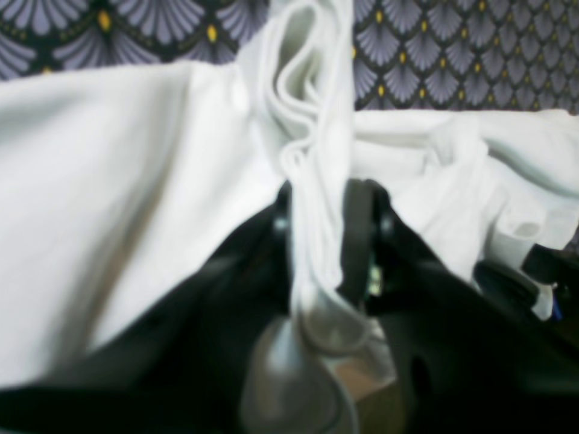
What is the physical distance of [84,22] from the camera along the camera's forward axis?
0.122 metres

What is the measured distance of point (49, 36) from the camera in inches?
4.65

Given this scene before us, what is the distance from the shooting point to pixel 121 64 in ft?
0.420

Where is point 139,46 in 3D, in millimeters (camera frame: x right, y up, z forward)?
(-56, 64, 129)

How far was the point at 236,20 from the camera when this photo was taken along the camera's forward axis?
0.470 feet

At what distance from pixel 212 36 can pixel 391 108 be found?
0.103 meters

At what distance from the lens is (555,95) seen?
0.274 meters

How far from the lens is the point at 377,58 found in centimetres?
17.9

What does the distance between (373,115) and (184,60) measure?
9.1 cm

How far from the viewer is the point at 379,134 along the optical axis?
0.164 m

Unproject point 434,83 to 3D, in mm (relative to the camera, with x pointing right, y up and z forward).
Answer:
(93, 86, 202)

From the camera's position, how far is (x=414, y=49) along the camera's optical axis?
0.625 feet

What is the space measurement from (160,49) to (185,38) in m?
0.011

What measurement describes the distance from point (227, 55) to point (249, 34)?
0.015m
